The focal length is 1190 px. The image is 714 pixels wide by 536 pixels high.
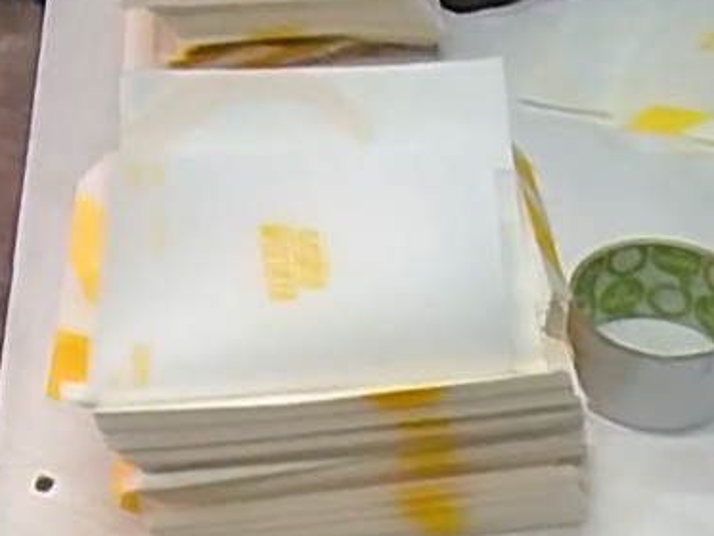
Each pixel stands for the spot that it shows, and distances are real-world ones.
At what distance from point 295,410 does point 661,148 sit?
394 millimetres

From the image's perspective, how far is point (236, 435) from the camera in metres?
0.44

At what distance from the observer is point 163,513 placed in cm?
47.7

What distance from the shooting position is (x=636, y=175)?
2.388ft

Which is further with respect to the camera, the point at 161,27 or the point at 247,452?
the point at 161,27

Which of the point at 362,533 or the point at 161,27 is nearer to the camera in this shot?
the point at 362,533

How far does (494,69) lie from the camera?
0.56m

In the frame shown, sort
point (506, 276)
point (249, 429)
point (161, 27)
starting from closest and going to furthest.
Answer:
point (249, 429) < point (506, 276) < point (161, 27)

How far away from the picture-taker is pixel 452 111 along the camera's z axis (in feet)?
1.71

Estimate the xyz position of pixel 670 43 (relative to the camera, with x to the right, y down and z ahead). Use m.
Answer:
(0.212, -0.152, 0.820)

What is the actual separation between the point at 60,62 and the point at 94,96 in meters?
0.05

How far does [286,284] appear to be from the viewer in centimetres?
45.8

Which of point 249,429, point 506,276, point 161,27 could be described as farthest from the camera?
point 161,27

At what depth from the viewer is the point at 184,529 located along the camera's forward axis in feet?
1.58

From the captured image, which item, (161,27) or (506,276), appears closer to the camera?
(506,276)

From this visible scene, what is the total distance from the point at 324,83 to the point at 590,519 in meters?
0.23

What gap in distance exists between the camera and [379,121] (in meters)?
0.53

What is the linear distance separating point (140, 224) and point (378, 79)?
0.459 feet

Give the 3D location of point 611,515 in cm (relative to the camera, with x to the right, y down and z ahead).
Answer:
(10.8, 10.6, 50.7)

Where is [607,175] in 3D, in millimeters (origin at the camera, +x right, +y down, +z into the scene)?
(153, -57, 737)

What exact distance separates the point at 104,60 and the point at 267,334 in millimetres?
421

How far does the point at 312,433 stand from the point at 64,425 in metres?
0.16

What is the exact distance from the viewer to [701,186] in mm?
716
